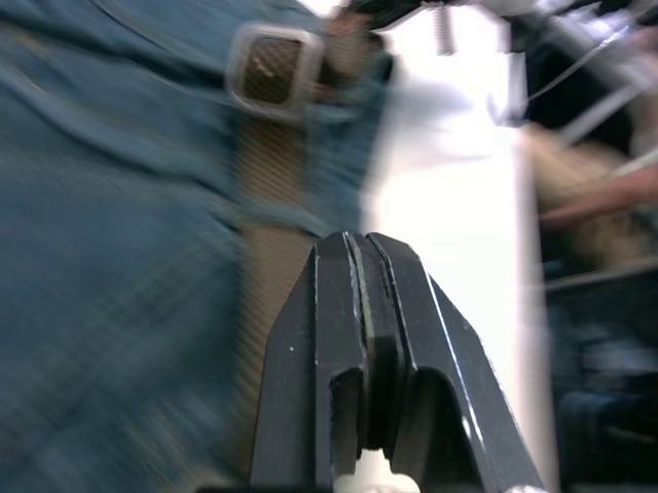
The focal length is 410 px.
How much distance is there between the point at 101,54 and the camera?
234mm

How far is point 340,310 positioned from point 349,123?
0.228 metres

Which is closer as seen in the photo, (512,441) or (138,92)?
(512,441)

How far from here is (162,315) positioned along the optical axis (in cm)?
16.4

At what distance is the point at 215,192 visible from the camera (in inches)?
8.15

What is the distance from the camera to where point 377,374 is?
62 millimetres

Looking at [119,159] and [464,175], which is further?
[464,175]

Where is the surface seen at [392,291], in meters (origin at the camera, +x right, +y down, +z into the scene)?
(0.010, 0.008, 0.068)

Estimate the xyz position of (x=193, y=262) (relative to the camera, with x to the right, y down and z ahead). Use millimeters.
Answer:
(-61, 8, 182)

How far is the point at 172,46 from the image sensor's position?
0.837 ft

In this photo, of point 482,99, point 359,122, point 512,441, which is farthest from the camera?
point 482,99

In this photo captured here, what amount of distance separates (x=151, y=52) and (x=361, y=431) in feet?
0.861

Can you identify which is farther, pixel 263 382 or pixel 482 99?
pixel 482 99

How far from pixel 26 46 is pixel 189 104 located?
90 mm

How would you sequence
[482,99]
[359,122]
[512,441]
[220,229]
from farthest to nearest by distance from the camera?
[482,99], [359,122], [220,229], [512,441]

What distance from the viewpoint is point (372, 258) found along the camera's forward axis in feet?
0.247

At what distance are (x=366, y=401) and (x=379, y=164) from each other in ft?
0.772

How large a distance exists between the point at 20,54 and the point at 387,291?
25.4 cm

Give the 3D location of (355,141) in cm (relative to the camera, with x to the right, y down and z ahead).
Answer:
(1.7, -7.1, 27.6)

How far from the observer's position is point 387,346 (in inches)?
2.40

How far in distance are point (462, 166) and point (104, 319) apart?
282mm

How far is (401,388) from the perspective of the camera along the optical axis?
0.060 metres

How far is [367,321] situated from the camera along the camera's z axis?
2.47 inches
